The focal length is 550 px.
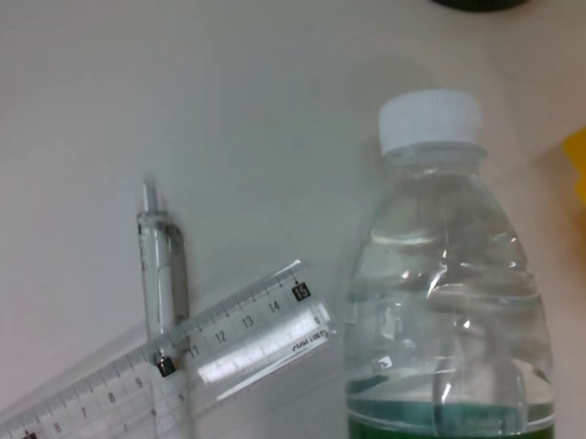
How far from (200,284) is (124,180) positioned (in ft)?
0.15

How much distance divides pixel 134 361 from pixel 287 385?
51 millimetres

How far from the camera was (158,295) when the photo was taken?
184 mm

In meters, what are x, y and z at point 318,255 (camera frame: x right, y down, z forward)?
(0.007, 0.012, 0.196)

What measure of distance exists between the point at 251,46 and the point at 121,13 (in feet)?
0.16

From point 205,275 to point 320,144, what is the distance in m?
0.06

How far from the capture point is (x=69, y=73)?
0.655 ft

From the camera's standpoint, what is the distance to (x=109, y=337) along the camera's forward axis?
186 mm

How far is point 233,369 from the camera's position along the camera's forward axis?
0.18m

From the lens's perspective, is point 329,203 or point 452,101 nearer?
point 452,101

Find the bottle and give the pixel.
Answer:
[450,310]

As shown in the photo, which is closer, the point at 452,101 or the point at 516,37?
the point at 452,101

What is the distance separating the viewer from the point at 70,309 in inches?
7.35

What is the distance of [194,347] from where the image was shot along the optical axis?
184 mm

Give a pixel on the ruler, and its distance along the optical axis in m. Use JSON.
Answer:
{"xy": [183, 358], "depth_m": 0.183}

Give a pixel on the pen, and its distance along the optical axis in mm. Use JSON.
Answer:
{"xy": [161, 265], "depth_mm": 186}

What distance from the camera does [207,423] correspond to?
0.18 m

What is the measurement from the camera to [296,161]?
0.20 meters

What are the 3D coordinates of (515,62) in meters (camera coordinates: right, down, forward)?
(0.082, -0.060, 0.212)
